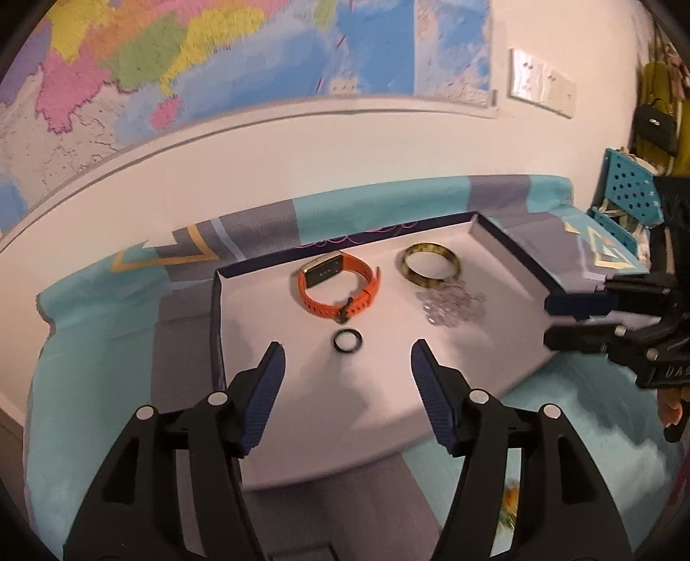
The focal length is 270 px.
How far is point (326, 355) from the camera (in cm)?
19.0
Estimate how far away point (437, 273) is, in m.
0.252
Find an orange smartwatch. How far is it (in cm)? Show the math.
Position in the image: (324, 267)
Edge pixels: (299, 272), (373, 300)
Apparent span = √((373 - 299)² + (300 - 272)²) = 79 px
Physical span ≈ 6.6 cm
Distance = focal length × physical span / apparent span = 270 × 6.6 / 79 = 22.6 cm
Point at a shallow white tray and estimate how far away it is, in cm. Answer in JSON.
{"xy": [343, 411], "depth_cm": 15.8}
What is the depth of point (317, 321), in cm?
21.4
